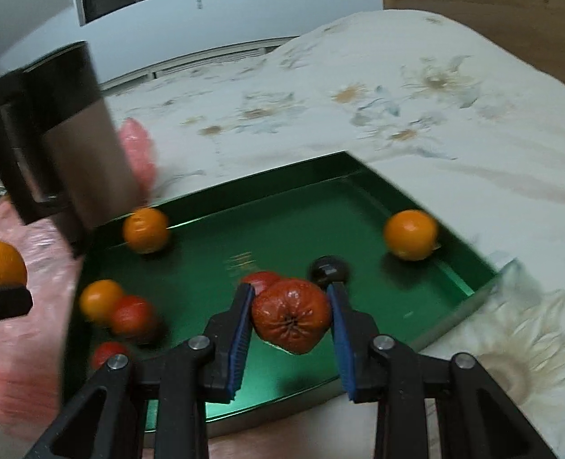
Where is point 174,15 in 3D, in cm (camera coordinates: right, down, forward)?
(-75.2, -144.7, 135.6)

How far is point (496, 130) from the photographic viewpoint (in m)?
0.316

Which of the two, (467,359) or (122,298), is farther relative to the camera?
(122,298)

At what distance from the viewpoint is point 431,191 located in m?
0.263

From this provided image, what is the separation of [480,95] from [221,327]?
54.4 cm

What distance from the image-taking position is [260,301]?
0.342ft

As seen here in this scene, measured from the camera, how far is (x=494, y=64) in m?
0.376

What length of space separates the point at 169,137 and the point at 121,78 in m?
1.709

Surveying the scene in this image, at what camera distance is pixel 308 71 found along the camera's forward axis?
0.647 meters

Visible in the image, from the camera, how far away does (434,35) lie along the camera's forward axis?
48.8 cm

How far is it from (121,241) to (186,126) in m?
0.334

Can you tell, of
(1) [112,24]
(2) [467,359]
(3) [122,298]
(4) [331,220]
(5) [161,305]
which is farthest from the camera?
(1) [112,24]

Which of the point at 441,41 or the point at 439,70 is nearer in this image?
the point at 439,70

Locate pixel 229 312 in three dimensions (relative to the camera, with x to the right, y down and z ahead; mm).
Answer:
(-20, 31, 98)

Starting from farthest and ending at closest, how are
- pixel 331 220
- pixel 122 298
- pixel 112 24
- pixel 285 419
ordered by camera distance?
pixel 112 24 > pixel 331 220 > pixel 122 298 > pixel 285 419

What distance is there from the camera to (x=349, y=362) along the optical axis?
0.074m

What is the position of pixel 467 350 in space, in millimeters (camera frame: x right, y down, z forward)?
(118, 80, 136)

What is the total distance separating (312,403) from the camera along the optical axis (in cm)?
12.7

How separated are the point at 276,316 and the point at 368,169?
0.705 feet

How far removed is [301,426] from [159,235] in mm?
196

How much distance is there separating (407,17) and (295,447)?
95.0 cm

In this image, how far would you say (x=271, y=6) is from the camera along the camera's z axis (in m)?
1.448

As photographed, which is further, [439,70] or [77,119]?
[439,70]
